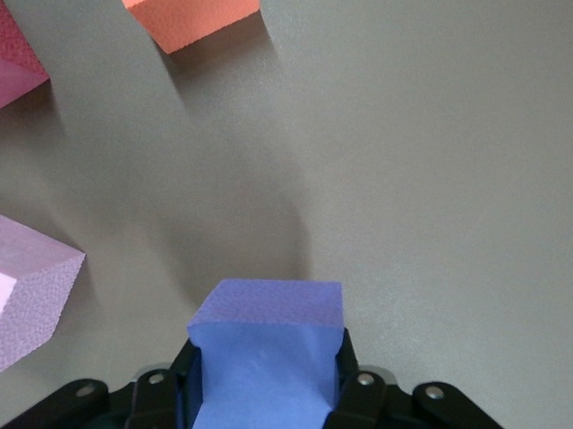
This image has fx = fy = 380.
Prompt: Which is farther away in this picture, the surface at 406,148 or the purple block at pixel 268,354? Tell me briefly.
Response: Looks like the surface at 406,148.

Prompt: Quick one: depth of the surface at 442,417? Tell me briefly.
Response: That's 9.5 centimeters.

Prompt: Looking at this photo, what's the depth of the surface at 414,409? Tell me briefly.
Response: Roughly 10.6 centimeters.

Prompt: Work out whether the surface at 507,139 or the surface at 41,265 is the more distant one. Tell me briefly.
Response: Farther: the surface at 507,139

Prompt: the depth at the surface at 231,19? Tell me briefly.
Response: Around 21.0 centimeters.

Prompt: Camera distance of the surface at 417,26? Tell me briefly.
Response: Its depth is about 21.5 centimeters.

